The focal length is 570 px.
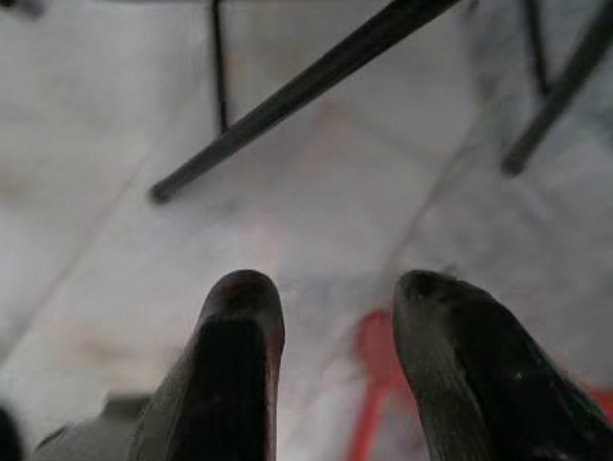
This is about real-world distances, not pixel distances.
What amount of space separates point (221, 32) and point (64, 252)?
1.018 feet

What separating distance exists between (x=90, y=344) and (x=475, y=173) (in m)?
0.49

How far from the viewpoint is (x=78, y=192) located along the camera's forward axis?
64.7cm

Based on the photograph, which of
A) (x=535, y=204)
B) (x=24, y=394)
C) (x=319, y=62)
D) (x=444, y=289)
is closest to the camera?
(x=444, y=289)

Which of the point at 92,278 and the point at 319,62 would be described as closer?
the point at 319,62

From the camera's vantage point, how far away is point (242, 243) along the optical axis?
65.1 cm

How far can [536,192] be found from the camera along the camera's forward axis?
2.302 ft

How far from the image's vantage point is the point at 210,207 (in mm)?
654

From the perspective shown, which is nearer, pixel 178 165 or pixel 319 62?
pixel 319 62

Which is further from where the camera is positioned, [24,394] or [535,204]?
[535,204]

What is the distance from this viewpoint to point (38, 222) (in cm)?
63.9

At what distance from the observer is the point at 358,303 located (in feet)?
2.15

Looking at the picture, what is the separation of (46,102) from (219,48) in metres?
0.28

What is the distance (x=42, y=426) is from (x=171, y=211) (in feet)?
0.92

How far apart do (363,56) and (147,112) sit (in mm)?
391

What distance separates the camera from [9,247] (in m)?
0.63

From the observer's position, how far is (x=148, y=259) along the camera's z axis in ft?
2.10

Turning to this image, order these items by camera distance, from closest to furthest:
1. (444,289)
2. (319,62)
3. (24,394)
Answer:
1. (444,289)
2. (319,62)
3. (24,394)

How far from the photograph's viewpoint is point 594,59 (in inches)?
15.70

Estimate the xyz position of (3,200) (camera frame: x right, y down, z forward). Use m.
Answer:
(-0.352, -0.035, 0.641)

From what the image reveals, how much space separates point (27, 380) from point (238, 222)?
0.30 metres

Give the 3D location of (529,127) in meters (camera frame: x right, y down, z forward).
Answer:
(0.215, -0.098, 0.559)

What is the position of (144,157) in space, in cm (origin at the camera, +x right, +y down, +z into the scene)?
(-19.0, -8.6, 65.8)
